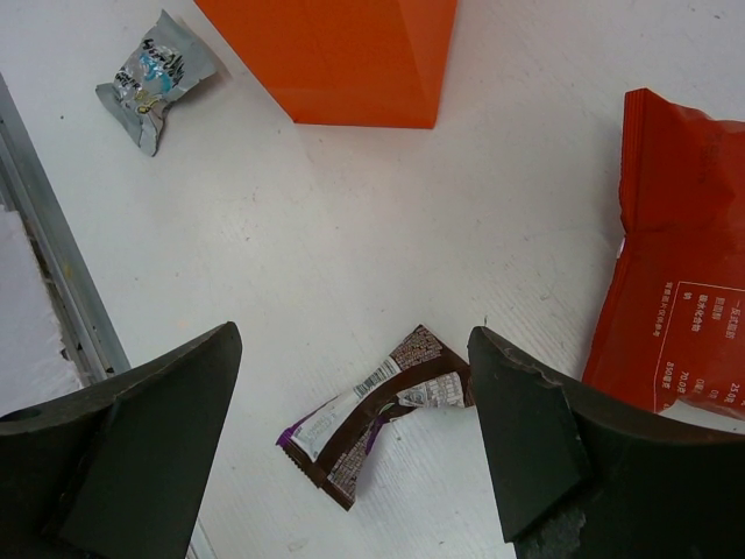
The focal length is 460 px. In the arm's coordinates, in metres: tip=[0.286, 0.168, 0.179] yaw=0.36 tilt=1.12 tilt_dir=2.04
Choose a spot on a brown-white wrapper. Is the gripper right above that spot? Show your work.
Brown-white wrapper: pixel (367, 409)
Going straight down, the gripper lands at: (410, 361)
Gap right in the picture ≈ -0.025 m
Gap up in the picture ≈ -0.029 m
Picture right, in the arm's axes = (cos(yaw), sin(yaw)) = (cos(0.36), sin(0.36)) = (0.936, 0.352)
Picture up, in the arm's axes = (-sin(yaw), cos(yaw)) = (-0.352, 0.936)
Move = gap right * picture right + gap up * picture up = -0.025 * (0.936, 0.352) + (-0.029) * (-0.352, 0.936) = (-0.013, -0.036) m
Target = tip + move = (0.286, 0.168) + (-0.013, -0.036) = (0.273, 0.132) m
Distance to move = sqrt((-0.013)^2 + (-0.036)^2) = 0.038 m
Lined up (within 0.02 m)? 0.038 >= 0.02, so no
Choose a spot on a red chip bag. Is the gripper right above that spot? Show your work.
Red chip bag: pixel (681, 303)
Going straight down, the gripper lands at: (410, 361)
Gap right in the picture ≈ 0.135 m
Gap up in the picture ≈ 0.023 m
Picture right, in the arm's axes = (cos(yaw), sin(yaw)) = (cos(0.36), sin(0.36)) = (0.936, 0.352)
Picture up, in the arm's axes = (-sin(yaw), cos(yaw)) = (-0.352, 0.936)
Move = gap right * picture right + gap up * picture up = 0.135 * (0.936, 0.352) + 0.023 * (-0.352, 0.936) = (0.118, 0.069) m
Target = tip + move = (0.286, 0.168) + (0.118, 0.069) = (0.404, 0.237) m
Distance to move = sqrt(0.118^2 + 0.069^2) = 0.137 m
Lined up (within 0.02 m)? 0.137 >= 0.02, so no
